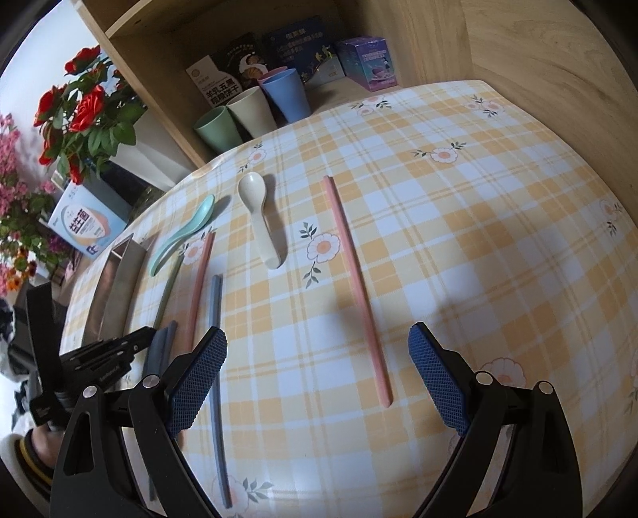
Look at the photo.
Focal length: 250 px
Query: How far does the camera sit from the surface at (438, 247)? Use inches. Round it. Answer in JSON.
Result: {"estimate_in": 7}
Query: How far does the camera sit from the surface at (267, 215)? Use inches. Round it. Answer in JSON.
Result: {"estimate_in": 10}
Query: Please identify which of the surface at (123, 367) and the surface at (213, 252) is nearest the camera. Answer in JSON.
Result: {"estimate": "surface at (123, 367)"}
Query: I need the actual distance from the surface at (123, 367) to the surface at (267, 215), not the on-screen one. Use inches. Round it. Answer in JSON.
Result: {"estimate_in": 8}
Query: Length of the straight line joining the surface at (115, 301) and the surface at (433, 105)? Use inches. Round it. Answer in JSON.
Result: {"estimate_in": 21}
